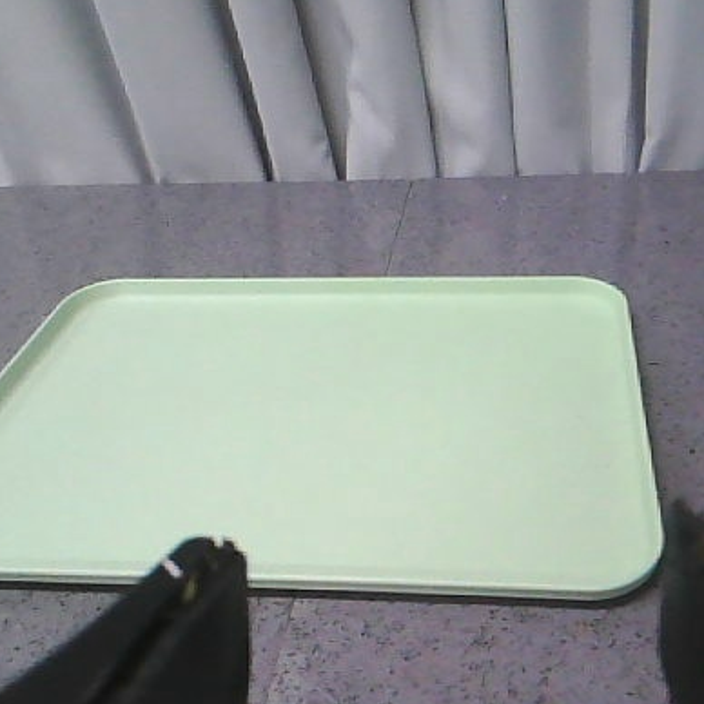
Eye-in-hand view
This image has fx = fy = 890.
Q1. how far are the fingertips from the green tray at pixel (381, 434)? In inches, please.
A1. 14.4 inches

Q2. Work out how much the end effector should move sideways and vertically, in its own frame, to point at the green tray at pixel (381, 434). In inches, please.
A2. 1.2 inches left; 5.5 inches down

